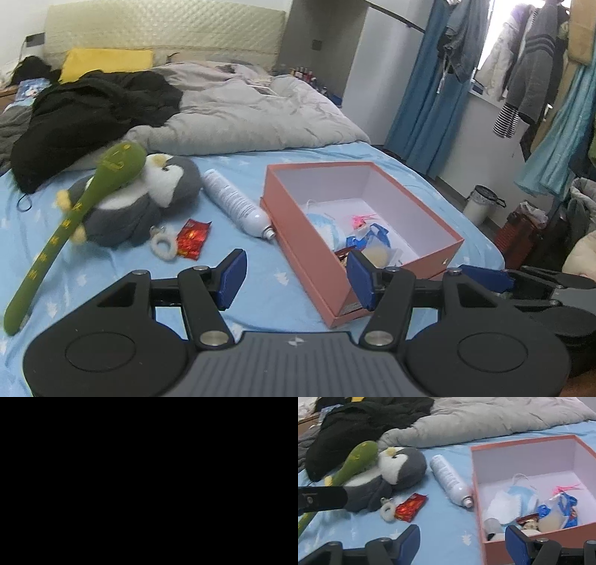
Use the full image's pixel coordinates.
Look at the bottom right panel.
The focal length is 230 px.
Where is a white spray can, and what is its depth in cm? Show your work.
Pixel: (451, 480)
Endpoints: (443, 489), (460, 476)
Apparent span = √((460 − 443)² + (489 − 476)²) = 21 px
Real span ≈ 5.8 cm
Distance = focal length × real span ÷ apparent span = 230 × 5.8 ÷ 21 = 63.5 cm
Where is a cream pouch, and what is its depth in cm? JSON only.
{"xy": [551, 520], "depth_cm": 41.3}
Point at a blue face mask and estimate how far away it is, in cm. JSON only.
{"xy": [523, 497], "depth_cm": 53.1}
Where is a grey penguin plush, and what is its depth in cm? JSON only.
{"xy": [394, 472], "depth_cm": 60.3}
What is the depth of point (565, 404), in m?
1.032
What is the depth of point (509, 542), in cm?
11.9
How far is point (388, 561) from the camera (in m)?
0.075
